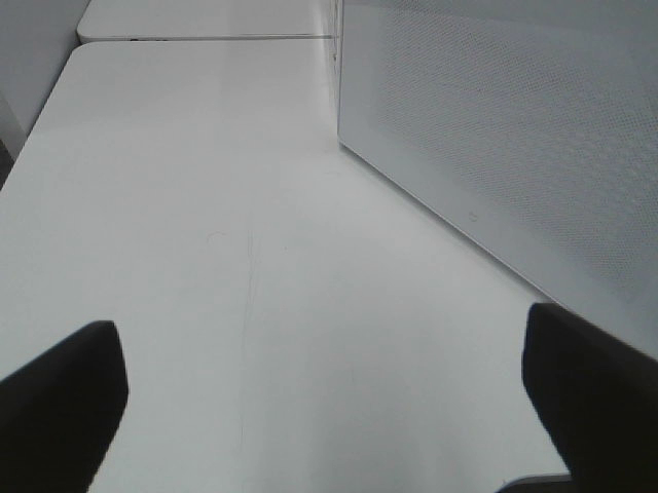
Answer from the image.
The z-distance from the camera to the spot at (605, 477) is 9.3 cm.
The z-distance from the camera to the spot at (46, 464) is 9.0 cm.
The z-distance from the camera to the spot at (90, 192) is 50.5 cm.
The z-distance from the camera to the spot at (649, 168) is 29.4 cm.
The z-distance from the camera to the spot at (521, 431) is 35.2 cm.
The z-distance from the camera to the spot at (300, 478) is 33.4 cm.
